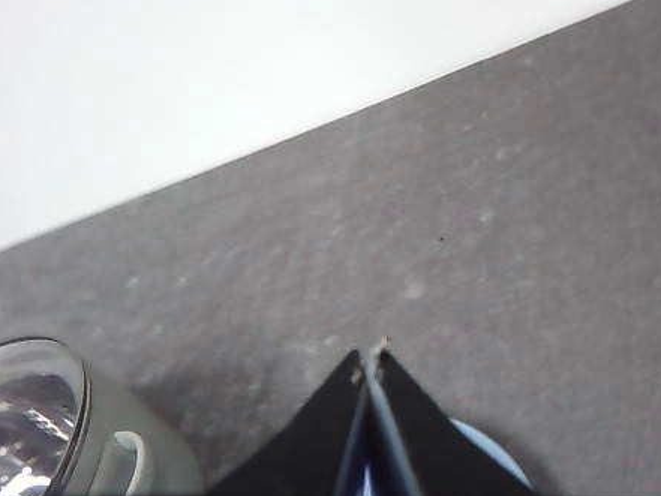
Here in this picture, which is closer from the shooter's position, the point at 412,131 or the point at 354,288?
the point at 354,288

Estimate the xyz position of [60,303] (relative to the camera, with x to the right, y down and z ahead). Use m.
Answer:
(-0.310, 0.064, 0.803)

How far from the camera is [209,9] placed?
2.458 ft

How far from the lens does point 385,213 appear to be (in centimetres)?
61.1

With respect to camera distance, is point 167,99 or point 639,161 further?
point 167,99

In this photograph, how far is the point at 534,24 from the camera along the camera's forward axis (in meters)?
0.709

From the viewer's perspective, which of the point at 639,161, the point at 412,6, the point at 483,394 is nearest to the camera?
the point at 483,394

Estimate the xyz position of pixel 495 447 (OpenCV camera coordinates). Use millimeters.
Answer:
(88, 107, 359)

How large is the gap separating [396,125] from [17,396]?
0.445 m

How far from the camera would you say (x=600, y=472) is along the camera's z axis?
13.59 inches

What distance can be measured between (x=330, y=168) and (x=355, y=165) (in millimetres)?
34

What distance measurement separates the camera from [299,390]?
50.1cm

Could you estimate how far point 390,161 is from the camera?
0.674 m

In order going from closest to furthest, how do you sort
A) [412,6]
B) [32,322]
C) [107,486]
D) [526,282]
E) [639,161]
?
[107,486] → [526,282] → [639,161] → [412,6] → [32,322]

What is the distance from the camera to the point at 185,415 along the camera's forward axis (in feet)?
1.788

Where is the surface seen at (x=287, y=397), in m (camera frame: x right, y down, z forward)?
(-0.032, 0.111, 0.502)

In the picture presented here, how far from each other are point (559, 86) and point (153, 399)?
45.9 centimetres

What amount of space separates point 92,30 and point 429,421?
2.608 feet

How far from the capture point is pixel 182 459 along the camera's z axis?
0.424 meters

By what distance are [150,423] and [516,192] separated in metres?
0.324

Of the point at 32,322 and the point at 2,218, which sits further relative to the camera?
the point at 2,218

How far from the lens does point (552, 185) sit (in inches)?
20.71

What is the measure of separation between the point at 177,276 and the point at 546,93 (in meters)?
0.412
